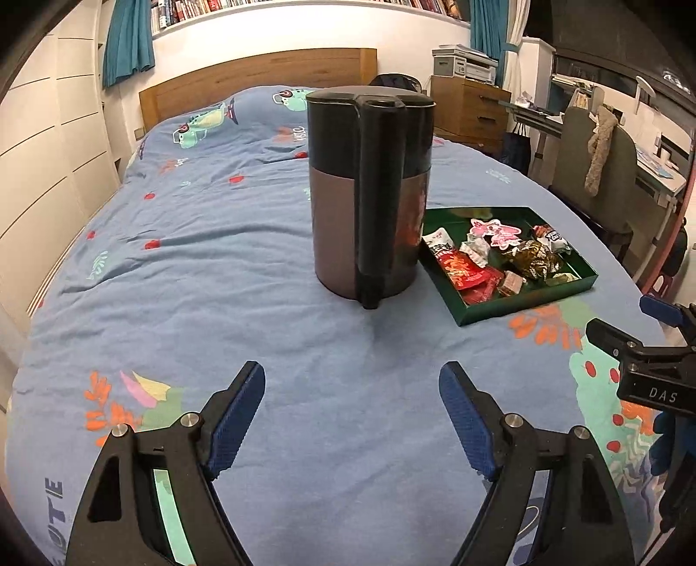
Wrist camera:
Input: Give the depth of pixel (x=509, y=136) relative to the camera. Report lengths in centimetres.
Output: Roughly 129.1 centimeters.
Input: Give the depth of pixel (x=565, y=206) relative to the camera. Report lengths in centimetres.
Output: Roughly 53.5 centimeters.
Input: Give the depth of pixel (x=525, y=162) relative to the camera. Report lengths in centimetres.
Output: Roughly 139.4 centimeters.
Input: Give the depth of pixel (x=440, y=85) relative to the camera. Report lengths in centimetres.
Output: Roughly 138.7 centimeters.
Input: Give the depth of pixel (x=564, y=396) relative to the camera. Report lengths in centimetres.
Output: Roughly 20.5 centimeters.
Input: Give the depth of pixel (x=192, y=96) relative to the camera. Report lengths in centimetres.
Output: Roughly 109.6 centimeters.
